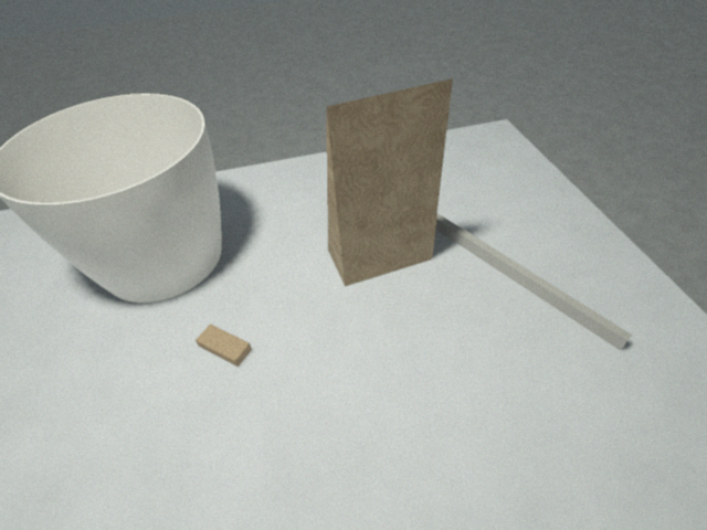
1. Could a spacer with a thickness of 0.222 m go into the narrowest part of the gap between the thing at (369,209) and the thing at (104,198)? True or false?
false
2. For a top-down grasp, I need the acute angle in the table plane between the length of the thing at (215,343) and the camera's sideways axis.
29°
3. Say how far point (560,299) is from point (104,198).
0.427 m
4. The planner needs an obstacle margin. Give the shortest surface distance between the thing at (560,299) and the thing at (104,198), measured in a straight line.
0.247 m
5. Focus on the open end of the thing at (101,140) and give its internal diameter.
0.189 m
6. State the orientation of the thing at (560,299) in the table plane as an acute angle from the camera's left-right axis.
50°
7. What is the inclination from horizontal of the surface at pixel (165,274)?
77°
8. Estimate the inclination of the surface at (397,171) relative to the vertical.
0°
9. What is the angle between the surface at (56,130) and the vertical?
3°
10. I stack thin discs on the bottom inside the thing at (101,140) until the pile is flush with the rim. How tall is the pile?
0.157 m
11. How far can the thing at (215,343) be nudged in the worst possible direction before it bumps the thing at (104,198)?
0.065 m
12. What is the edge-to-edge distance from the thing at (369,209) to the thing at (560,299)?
0.023 m
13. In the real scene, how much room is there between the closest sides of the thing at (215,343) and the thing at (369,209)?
0.120 m
